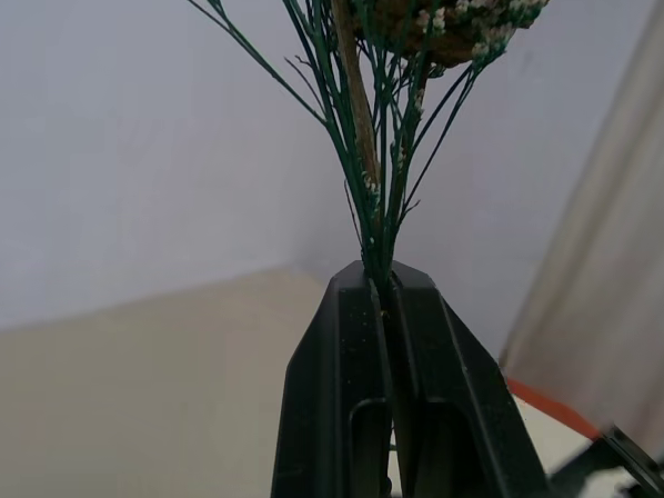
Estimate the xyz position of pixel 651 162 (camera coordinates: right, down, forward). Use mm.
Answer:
(957, -259, 1298)

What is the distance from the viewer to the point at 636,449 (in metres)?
0.23

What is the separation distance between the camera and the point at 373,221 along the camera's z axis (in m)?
0.09

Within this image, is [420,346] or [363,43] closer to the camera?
[420,346]

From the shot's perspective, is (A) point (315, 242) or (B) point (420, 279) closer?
(B) point (420, 279)

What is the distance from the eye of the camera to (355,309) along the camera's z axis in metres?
0.07

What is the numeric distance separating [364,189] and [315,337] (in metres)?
0.03

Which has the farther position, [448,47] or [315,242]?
[315,242]

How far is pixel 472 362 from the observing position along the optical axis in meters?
0.07

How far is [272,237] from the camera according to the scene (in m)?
0.78

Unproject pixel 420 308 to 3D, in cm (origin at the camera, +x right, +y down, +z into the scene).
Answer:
(1.5, 1.0, 7.4)

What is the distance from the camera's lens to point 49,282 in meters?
0.51

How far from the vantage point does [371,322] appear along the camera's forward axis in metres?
0.07

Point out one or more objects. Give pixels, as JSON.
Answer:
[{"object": "green bouquet", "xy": [379, 142]}]

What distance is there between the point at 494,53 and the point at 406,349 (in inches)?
2.46

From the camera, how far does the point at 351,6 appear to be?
8.9 centimetres

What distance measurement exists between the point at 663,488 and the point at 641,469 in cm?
1.1

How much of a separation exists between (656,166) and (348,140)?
5.117 ft
